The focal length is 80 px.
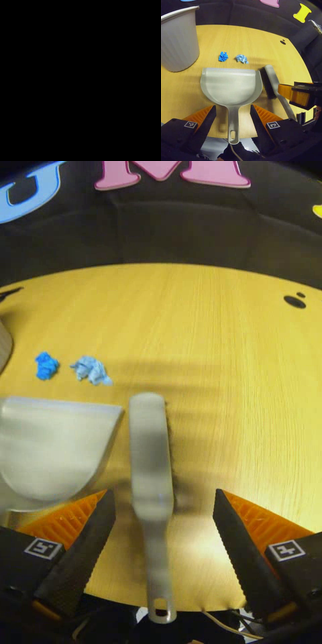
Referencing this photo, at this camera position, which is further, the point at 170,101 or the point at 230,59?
the point at 230,59

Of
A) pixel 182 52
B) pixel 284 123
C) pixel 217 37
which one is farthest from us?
pixel 217 37

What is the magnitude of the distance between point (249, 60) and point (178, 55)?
278 millimetres

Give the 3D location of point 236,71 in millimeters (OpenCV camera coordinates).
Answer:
(-16, -36, 280)

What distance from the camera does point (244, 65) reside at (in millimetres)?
325

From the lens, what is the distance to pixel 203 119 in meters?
0.090

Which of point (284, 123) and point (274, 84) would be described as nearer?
point (284, 123)

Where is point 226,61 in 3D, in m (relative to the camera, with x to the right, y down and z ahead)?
(-0.060, -0.090, 0.321)

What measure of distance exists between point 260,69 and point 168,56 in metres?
0.346

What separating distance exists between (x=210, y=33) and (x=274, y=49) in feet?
1.322

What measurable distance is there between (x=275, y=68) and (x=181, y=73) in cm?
40.9

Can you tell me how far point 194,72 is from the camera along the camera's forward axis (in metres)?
0.273

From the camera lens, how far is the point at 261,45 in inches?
16.42

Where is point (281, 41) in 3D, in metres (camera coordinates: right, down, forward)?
(0.324, -0.335, 0.509)

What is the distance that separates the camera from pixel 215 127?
200 mm

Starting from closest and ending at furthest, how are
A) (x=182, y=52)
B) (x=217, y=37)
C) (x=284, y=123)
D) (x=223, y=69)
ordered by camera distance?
(x=284, y=123) < (x=182, y=52) < (x=223, y=69) < (x=217, y=37)

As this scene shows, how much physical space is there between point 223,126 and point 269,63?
0.343 meters

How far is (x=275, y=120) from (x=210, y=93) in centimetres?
20.9

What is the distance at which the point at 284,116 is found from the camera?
0.843 feet

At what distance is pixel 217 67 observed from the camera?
10.60 inches

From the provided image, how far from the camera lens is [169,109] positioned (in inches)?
7.28

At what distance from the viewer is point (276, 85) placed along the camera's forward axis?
257 mm

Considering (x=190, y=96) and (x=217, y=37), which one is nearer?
(x=190, y=96)
